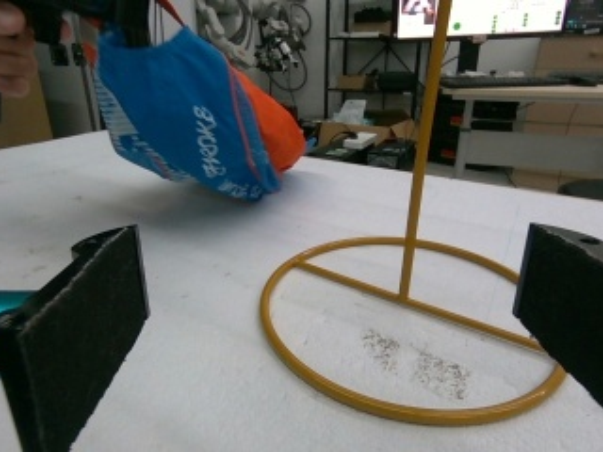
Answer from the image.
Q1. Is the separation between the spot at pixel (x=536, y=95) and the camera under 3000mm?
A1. yes

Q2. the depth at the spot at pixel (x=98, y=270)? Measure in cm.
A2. 7.3

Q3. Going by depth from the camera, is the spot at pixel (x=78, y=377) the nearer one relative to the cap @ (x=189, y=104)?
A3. yes

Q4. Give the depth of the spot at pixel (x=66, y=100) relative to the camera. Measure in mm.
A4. 2101

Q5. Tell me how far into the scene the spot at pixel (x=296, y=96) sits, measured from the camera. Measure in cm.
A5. 351.2

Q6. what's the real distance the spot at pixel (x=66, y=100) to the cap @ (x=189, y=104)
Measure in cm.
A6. 224.0

